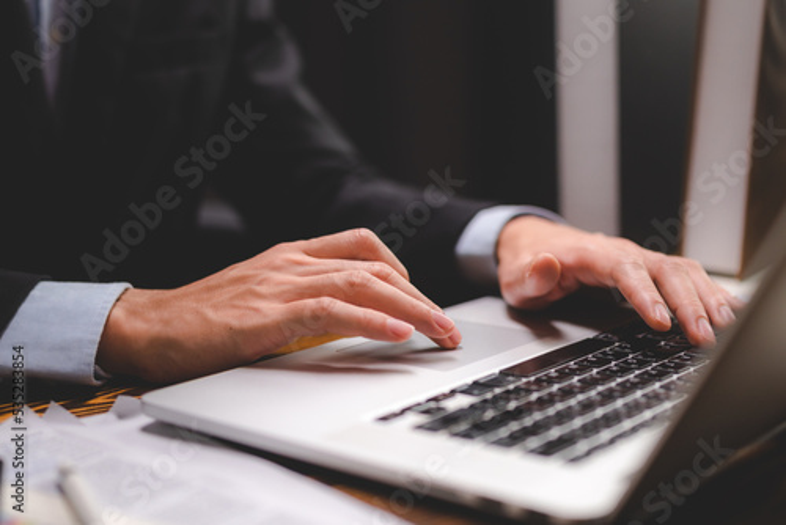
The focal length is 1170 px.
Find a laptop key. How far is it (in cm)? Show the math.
Location: (499, 381)
Edges: (475, 382), (521, 379)
Apparent size = √((521 − 475)² + (382 − 379)²) = 46 px
Real size ≈ 2.1 cm
Depth = focal length × real size ÷ apparent size = 1170 × 2.1 ÷ 46 = 53.4 cm
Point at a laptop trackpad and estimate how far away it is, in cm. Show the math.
Location: (434, 354)
Edges: (323, 362), (536, 337)
Apparent size = √((536 − 323)² + (362 − 337)²) = 214 px
Real size ≈ 11.1 cm
Depth = focal length × real size ÷ apparent size = 1170 × 11.1 ÷ 214 = 60.7 cm
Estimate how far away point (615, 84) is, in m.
0.884
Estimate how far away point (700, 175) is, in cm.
80.6
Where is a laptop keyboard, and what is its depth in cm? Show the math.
Location: (569, 396)
Edges: (378, 418), (705, 362)
Apparent size = √((705 − 378)² + (418 − 362)²) = 332 px
Real size ≈ 14.6 cm
Depth = focal length × real size ÷ apparent size = 1170 × 14.6 ÷ 332 = 51.5 cm
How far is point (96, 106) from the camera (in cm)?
87.2
